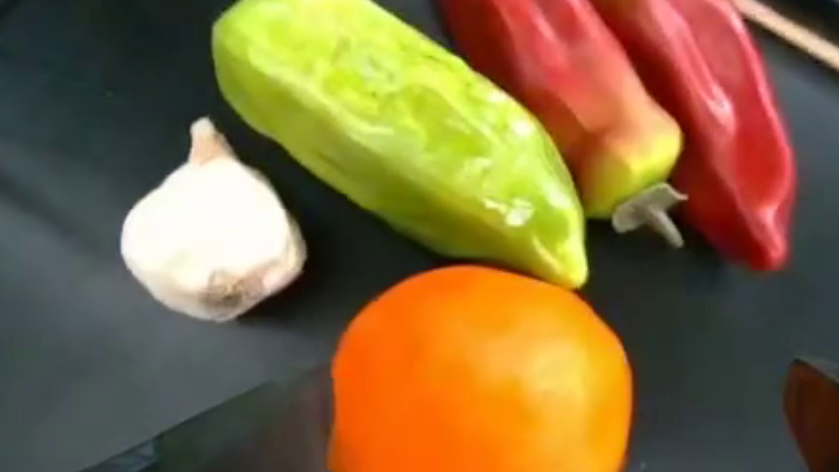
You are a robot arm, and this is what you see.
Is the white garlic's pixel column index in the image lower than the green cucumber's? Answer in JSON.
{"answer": "yes"}
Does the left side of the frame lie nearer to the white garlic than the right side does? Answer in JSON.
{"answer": "yes"}
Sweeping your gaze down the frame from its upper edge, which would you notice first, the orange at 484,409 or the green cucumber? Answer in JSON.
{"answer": "the green cucumber"}
